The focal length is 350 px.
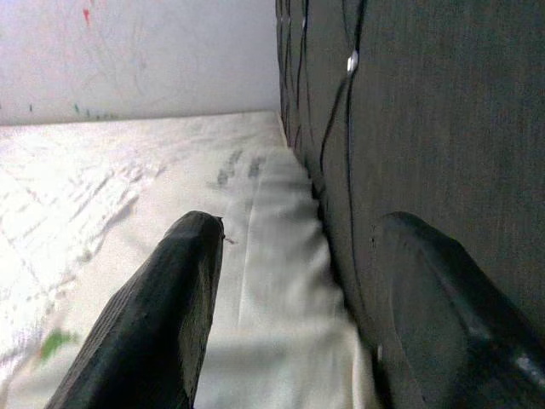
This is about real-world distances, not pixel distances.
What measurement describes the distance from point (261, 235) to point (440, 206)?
24.3 cm

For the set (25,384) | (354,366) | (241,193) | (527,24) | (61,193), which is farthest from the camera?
(61,193)

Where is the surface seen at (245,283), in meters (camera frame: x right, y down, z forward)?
(-0.025, 0.072, 0.308)

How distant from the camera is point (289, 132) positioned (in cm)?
93.3

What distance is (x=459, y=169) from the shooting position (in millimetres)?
135

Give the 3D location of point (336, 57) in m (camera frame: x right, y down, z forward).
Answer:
(0.061, -0.142, 0.340)

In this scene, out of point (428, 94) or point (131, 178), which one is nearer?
point (428, 94)

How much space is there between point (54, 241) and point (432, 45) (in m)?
0.742

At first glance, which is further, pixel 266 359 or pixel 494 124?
pixel 266 359

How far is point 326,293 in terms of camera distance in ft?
1.022

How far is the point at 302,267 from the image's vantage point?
13.22 inches

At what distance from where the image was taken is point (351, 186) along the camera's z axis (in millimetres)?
303

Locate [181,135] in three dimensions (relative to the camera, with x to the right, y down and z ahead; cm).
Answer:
(-31.8, -23.1, 119.8)

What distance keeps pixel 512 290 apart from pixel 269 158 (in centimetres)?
46.9

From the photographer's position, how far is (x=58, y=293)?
0.553 m

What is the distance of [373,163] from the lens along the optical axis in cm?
24.0

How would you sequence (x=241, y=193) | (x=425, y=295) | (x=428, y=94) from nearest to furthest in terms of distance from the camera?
(x=425, y=295)
(x=428, y=94)
(x=241, y=193)

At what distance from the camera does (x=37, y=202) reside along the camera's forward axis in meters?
0.822

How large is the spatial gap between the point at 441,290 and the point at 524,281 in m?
0.056

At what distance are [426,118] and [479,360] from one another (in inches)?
4.99

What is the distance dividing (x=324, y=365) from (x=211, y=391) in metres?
0.079

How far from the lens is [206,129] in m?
1.228

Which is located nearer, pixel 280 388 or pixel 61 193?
pixel 280 388
